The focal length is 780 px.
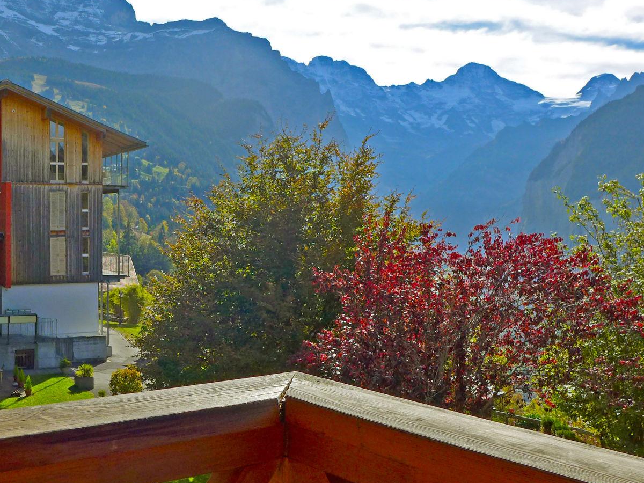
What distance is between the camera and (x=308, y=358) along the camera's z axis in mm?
11657

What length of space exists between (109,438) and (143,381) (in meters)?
18.2

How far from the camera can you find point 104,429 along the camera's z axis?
113cm

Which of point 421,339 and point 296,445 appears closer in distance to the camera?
point 296,445

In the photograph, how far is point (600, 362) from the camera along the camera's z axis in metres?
12.4

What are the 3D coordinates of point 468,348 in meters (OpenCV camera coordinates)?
(1.90, 1.40, 10.68)

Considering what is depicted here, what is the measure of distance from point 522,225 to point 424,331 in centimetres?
252

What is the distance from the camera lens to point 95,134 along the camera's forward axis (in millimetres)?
31590

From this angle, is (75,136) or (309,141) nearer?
(309,141)

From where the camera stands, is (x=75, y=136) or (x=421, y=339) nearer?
(x=421, y=339)

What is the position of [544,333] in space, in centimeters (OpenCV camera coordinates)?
(281, 115, 1044)

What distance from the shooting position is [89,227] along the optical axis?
1253 inches

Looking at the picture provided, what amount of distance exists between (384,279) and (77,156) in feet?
76.3

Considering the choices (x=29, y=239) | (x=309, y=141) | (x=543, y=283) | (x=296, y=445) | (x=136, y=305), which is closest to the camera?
(x=296, y=445)

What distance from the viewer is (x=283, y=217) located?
50.0 feet

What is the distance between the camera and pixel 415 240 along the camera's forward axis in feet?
42.3

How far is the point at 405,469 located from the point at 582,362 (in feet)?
40.1

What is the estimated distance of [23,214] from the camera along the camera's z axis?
98.0ft

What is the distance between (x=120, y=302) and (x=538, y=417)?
110 ft

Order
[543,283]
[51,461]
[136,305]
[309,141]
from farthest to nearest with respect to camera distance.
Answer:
[136,305]
[309,141]
[543,283]
[51,461]

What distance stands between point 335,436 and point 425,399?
948 centimetres

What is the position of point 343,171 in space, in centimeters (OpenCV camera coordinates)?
(43, -144, 1616)

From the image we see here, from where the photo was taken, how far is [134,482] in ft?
3.77
